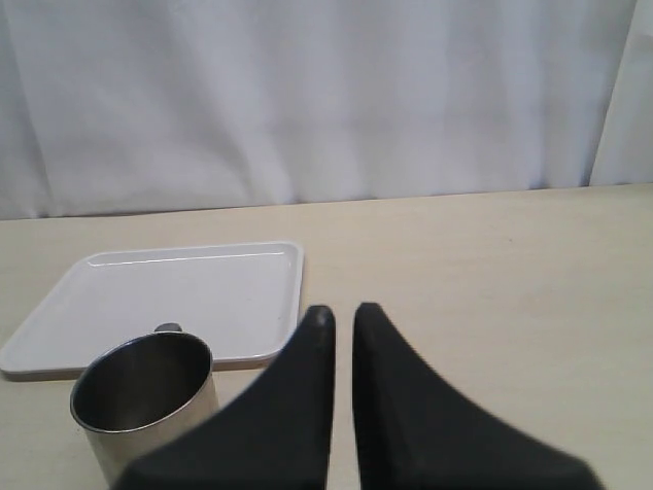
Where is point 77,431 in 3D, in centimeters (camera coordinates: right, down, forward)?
(-18.8, 14.1, 39.5)

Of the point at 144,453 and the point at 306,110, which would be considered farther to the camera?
the point at 306,110

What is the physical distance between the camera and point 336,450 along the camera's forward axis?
0.362 m

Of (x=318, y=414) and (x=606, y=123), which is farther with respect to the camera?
(x=606, y=123)

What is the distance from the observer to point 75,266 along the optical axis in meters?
0.604

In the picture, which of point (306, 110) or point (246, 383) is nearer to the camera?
point (246, 383)

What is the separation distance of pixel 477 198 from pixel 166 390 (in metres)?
0.509

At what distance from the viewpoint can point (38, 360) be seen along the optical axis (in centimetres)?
47.0

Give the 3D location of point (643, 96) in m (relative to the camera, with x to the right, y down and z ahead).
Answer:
(0.404, -0.190, 0.647)

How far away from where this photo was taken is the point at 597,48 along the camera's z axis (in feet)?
2.021

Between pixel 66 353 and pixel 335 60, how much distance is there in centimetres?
44.1

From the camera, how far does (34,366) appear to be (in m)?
0.452

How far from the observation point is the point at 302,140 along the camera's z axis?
2.251 feet

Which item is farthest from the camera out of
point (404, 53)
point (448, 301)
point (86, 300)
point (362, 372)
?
point (404, 53)

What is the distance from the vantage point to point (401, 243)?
0.617 m

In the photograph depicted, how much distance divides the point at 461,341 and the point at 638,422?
13.9 cm

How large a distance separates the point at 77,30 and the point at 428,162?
1.559 ft

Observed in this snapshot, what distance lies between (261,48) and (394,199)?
0.276 metres

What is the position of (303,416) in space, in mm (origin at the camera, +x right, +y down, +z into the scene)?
(-3, 23, 70)

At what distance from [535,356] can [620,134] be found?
0.405 metres

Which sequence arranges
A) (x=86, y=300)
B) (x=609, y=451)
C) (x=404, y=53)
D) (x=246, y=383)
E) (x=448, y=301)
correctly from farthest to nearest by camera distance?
1. (x=404, y=53)
2. (x=86, y=300)
3. (x=448, y=301)
4. (x=246, y=383)
5. (x=609, y=451)

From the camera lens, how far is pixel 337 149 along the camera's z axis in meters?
0.693

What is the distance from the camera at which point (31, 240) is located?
2.287ft
